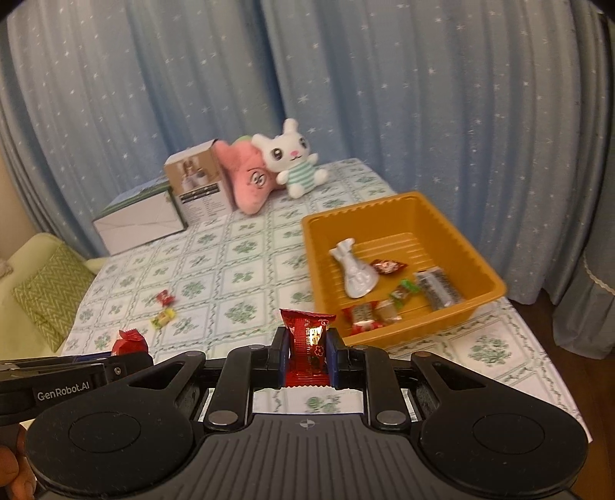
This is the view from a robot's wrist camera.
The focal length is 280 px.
What's the camera depth reading for the orange tray near x=451, y=230 (cm)? 36.4
What distance is point x=501, y=247 from the camera at (cm)? 104.2
Which sits further from the lens, point x=162, y=152 or point x=478, y=343? point x=162, y=152
How far away from the viewer does point x=436, y=282 sit (cm)? 35.3
Which one is closer to the lens, point x=422, y=394 or point x=233, y=332, in this image? point x=422, y=394
Please report the distance between the lens and point x=502, y=231. Report lengths in cm. 100.3
